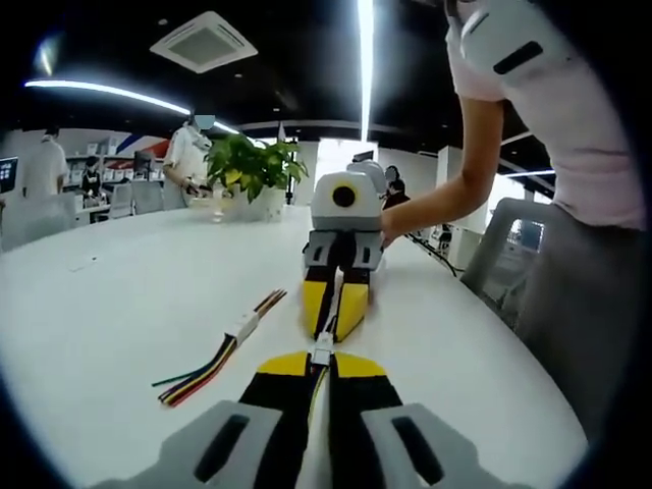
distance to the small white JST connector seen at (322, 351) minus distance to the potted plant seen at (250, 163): -489 mm
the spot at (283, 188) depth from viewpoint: 722 mm
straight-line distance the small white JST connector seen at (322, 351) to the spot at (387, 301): 128 mm
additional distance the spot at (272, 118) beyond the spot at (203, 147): 3113 mm
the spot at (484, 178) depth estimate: 285 mm
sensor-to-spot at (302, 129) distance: 4931 mm
